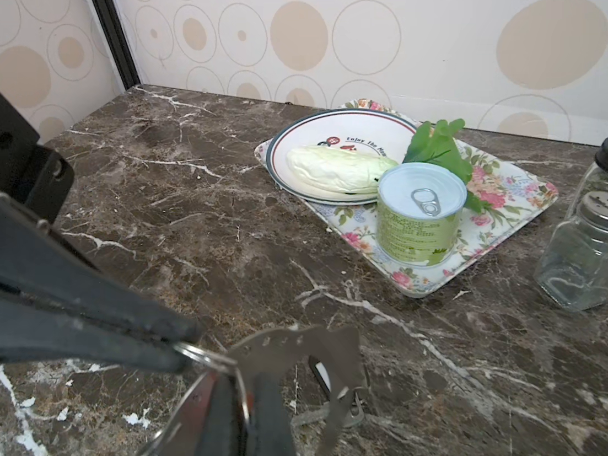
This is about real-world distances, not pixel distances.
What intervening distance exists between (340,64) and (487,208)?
314 millimetres

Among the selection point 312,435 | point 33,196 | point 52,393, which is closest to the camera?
point 33,196

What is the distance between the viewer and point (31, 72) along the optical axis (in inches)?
23.95

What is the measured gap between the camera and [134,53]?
76.2cm

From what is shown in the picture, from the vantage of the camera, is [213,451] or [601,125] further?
[601,125]

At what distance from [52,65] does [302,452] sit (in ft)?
2.500

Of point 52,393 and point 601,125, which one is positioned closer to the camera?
point 52,393

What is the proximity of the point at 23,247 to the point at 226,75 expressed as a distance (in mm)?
692

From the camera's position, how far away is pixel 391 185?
369 mm

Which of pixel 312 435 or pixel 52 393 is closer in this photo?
pixel 312 435

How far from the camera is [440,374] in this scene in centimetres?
31.6

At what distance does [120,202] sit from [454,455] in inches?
17.37

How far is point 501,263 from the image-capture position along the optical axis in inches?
15.07

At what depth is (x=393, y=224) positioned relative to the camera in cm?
35.7

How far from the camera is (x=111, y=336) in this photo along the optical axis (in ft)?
0.273

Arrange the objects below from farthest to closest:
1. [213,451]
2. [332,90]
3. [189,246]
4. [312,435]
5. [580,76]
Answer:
[332,90] > [580,76] > [189,246] > [312,435] > [213,451]

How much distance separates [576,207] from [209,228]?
0.346 meters

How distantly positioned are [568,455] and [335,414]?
0.474ft

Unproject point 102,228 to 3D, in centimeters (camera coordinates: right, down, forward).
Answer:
(-26.2, 0.1, 44.7)

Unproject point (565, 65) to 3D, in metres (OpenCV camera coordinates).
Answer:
(0.312, -0.188, 0.489)

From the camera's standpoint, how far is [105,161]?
1.822 feet

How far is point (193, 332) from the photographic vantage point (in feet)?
0.307

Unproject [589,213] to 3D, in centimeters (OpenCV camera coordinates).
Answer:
(20.1, -1.3, 30.3)
